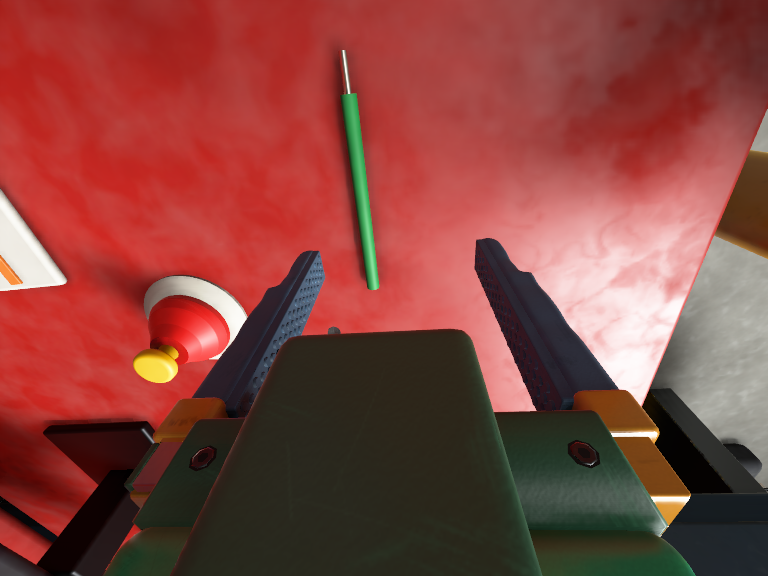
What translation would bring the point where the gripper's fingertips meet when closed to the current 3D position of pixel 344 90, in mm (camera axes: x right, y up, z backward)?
(-35, 124, -54)

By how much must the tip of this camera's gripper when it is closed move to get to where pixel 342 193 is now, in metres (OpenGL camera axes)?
(-0.042, 0.065, -0.099)

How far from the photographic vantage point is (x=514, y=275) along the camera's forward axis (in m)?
0.124

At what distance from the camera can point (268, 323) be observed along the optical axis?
11.1cm

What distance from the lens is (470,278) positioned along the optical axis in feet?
0.993

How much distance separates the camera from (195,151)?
25.6 cm

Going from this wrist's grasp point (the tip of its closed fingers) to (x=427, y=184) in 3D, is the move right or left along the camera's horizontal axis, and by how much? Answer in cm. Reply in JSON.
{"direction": "right", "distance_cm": 2.9}

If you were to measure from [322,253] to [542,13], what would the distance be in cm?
23.4

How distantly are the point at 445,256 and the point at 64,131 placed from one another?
0.330 meters

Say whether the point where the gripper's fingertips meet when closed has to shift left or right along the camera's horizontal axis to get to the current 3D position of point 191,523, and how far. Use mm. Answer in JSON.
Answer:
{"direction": "left", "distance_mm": 37}

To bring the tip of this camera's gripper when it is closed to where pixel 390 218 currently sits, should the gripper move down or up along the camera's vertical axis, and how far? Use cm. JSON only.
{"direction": "up", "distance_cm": 4.6}

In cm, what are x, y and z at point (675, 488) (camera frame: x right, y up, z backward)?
(5.2, -3.6, -5.7)

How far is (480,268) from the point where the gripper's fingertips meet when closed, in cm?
4.3

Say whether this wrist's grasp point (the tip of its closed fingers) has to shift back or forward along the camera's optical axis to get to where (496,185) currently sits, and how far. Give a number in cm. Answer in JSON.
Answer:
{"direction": "forward", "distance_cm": 9.0}

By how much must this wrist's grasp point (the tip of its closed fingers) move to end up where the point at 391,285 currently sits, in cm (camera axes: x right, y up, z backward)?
(0.0, -1.3, -14.3)

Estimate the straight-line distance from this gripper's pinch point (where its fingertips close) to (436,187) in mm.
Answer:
121

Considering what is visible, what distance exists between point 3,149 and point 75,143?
6.5 centimetres

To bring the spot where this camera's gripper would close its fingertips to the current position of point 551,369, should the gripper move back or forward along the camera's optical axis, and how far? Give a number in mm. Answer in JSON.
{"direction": "back", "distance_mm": 85}

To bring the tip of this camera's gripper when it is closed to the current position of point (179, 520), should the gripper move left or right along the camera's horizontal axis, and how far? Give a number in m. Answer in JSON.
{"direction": "left", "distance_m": 0.039}

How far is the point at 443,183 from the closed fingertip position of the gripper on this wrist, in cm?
12.2
